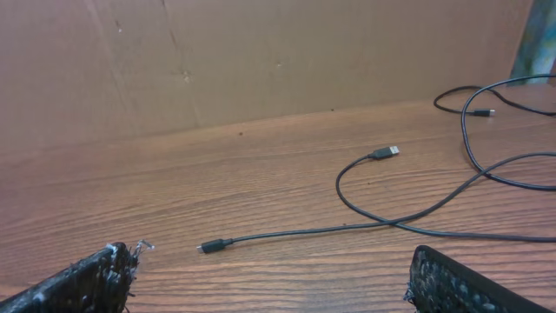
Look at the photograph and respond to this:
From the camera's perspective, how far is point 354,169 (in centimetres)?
41.1

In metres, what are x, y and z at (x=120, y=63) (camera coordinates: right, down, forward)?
(-0.314, -0.185, 0.566)

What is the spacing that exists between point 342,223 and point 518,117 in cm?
39.1

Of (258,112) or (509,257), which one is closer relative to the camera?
(509,257)

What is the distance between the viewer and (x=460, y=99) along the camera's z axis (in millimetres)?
563

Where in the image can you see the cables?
[398, 222]

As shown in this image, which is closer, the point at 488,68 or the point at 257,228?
the point at 257,228

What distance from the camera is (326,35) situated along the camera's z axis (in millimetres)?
539

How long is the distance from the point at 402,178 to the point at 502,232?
122 millimetres

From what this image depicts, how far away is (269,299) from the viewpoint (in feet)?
0.84

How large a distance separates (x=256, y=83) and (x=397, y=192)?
358 mm

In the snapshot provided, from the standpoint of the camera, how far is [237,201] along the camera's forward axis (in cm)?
38.8

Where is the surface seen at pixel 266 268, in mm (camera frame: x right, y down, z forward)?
(-9, 115, 287)

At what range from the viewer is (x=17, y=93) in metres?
0.60

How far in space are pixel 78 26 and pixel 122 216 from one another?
0.40 metres

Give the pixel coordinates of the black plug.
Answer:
(213, 246)

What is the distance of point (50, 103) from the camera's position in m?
0.61

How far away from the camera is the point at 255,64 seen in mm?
567

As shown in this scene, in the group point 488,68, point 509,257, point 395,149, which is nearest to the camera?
point 509,257

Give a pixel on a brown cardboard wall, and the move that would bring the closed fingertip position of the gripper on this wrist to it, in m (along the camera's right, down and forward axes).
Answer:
[260, 60], offset (-0.031, -0.224, 0.468)
